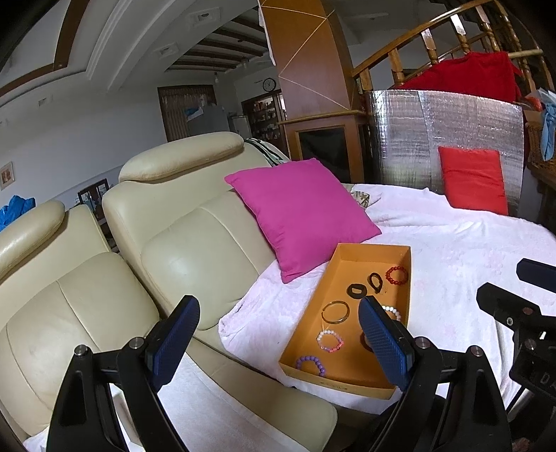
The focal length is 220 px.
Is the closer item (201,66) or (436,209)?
(436,209)

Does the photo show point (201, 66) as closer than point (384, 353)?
No

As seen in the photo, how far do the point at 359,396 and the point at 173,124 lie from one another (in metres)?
4.888

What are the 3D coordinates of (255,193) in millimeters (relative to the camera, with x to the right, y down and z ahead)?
(-64, -93, 623)

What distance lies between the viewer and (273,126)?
493.0 centimetres

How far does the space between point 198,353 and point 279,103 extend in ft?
17.304

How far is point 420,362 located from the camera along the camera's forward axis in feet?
0.183

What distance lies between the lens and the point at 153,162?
0.568 m

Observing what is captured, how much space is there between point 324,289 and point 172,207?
488 millimetres

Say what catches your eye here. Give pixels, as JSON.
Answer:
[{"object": "orange tray", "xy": [407, 279]}, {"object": "gold bangle", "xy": [335, 311]}]

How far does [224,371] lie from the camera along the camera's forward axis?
1.181ft

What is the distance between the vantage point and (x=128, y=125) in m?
3.023

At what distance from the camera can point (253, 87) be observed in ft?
15.581

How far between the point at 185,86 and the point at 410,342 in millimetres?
5400

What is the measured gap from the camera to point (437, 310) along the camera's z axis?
0.345 meters

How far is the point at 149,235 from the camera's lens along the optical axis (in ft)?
1.765

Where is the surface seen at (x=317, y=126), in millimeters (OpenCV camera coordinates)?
(210, -534, 1066)
